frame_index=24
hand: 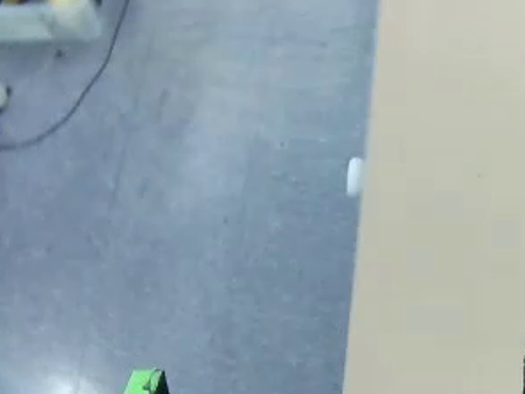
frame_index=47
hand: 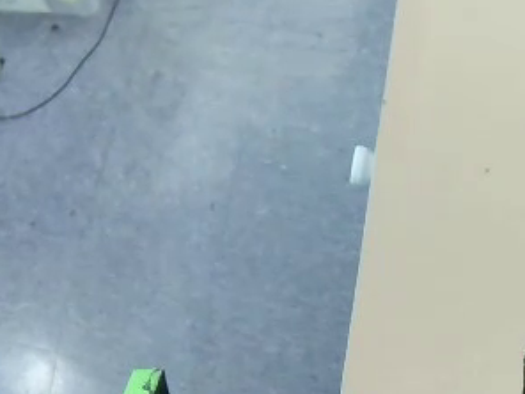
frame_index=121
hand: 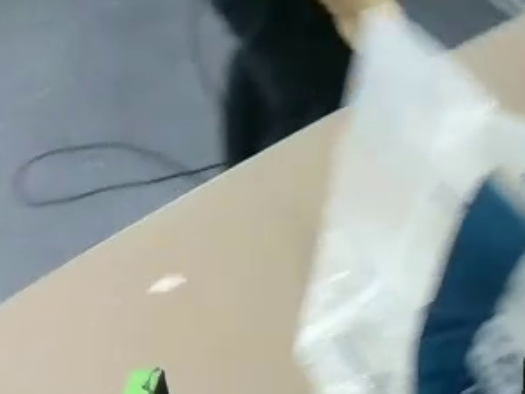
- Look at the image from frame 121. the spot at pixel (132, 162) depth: 5.5 feet
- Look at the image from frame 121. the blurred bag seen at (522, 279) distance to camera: 0.9 feet
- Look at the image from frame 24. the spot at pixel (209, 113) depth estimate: 5.1 feet
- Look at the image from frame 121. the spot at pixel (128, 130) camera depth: 5.7 feet
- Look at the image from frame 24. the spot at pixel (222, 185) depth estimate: 4.8 feet
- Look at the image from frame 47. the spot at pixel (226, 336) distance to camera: 4.4 feet
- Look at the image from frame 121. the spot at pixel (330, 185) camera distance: 1.8 feet
